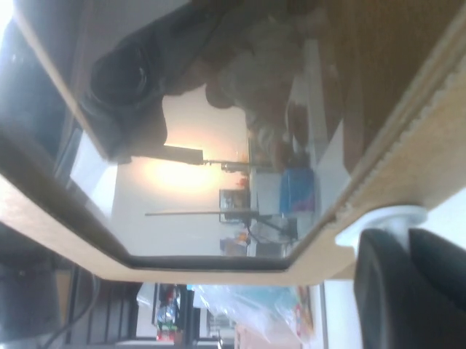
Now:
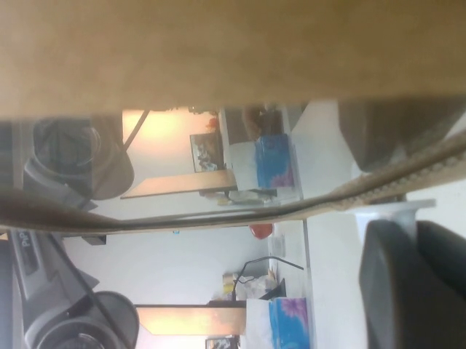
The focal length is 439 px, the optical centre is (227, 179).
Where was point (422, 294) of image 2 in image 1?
on the gripper
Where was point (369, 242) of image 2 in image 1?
on the gripper
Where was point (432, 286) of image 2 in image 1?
on the gripper
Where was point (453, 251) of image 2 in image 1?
on the gripper
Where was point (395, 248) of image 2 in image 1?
on the gripper
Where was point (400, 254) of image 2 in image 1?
on the gripper
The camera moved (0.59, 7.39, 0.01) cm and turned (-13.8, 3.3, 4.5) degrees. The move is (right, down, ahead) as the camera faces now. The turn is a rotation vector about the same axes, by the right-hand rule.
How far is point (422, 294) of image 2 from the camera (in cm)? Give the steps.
Match in image 1: it moves with the camera, so can't triangulate
Estimated depth ≈ 7.1 cm
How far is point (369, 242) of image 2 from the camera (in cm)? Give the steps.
Match in image 1: it moves with the camera, so can't triangulate
Estimated depth ≈ 11.2 cm
